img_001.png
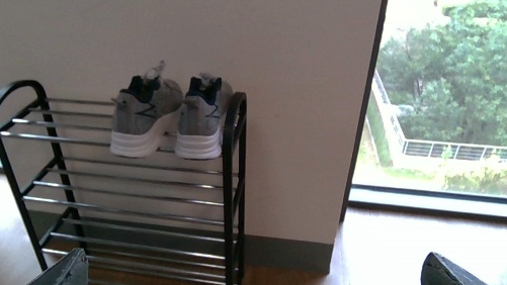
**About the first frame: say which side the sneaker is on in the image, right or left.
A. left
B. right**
A

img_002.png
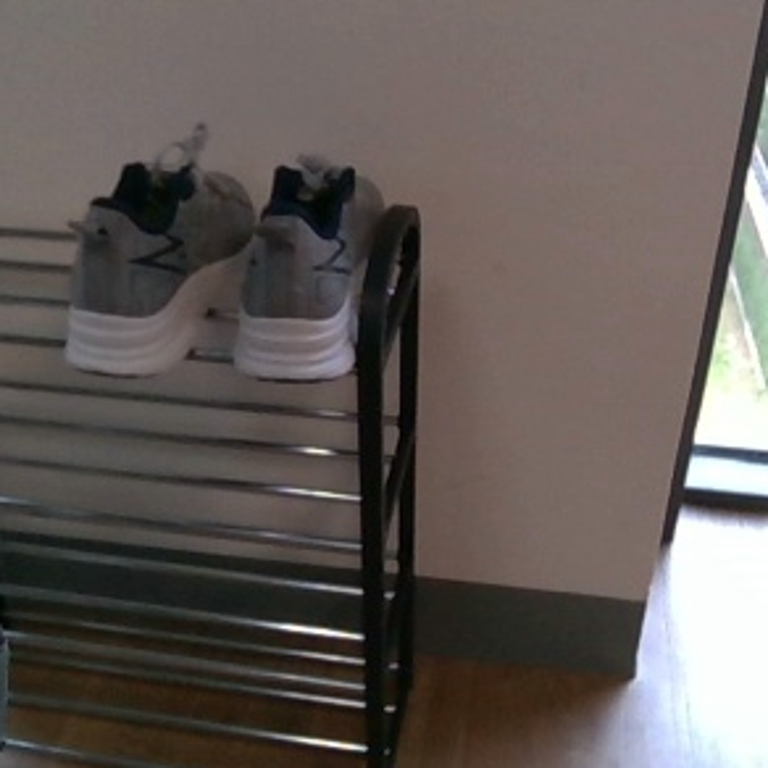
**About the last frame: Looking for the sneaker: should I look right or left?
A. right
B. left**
B

